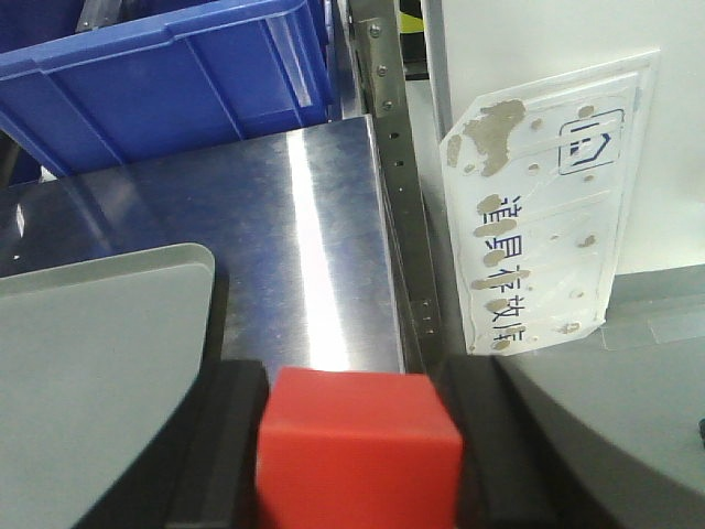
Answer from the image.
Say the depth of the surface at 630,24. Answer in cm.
74.0cm, roughly.
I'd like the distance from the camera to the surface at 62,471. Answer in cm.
It's roughly 35.3cm from the lens.
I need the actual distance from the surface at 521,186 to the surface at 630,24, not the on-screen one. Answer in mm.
269mm or so.
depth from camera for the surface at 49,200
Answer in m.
The surface at 49,200 sits about 0.580m away.
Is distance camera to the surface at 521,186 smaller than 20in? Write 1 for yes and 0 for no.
0
